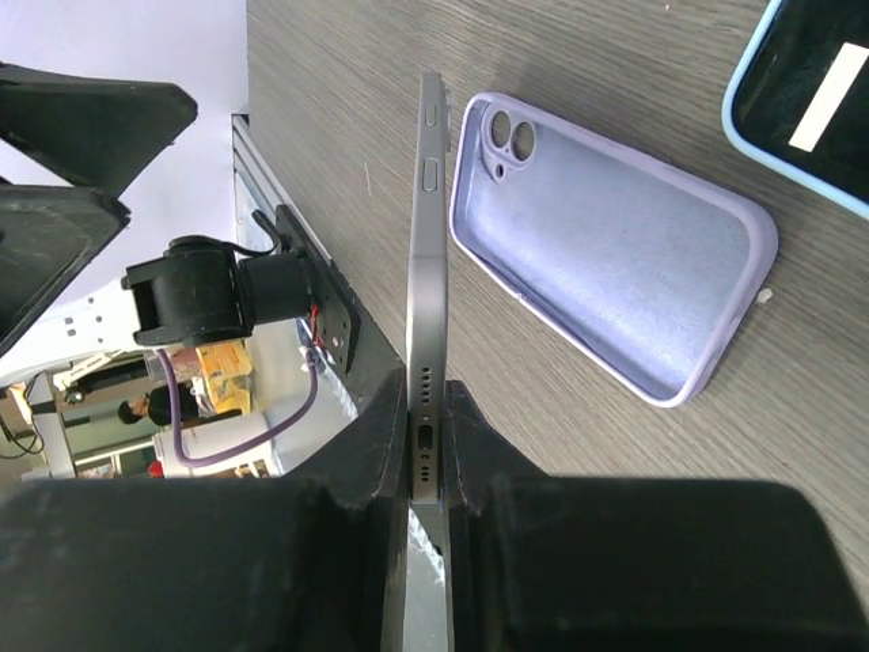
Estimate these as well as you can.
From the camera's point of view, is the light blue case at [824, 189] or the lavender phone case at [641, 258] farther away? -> The lavender phone case
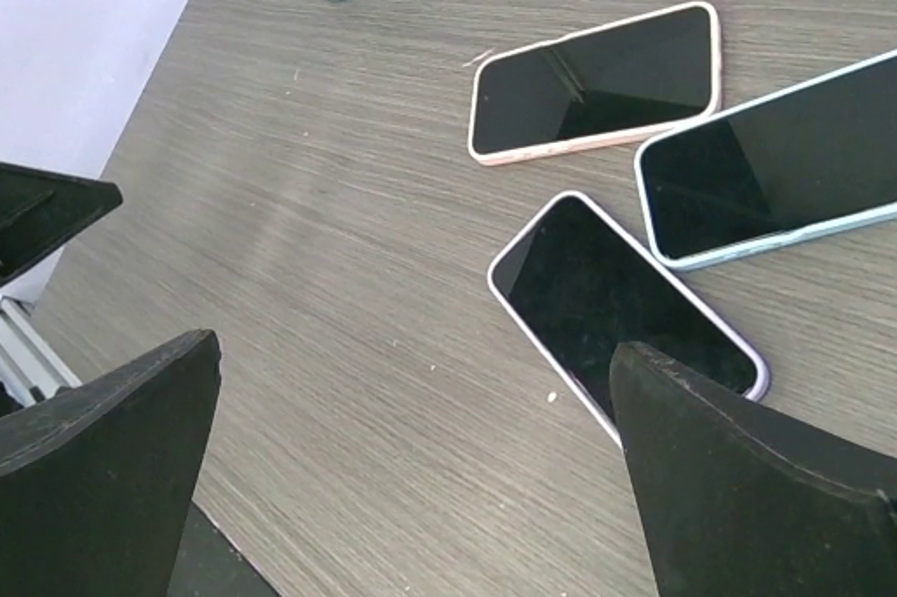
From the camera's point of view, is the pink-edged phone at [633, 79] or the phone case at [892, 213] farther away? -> The pink-edged phone
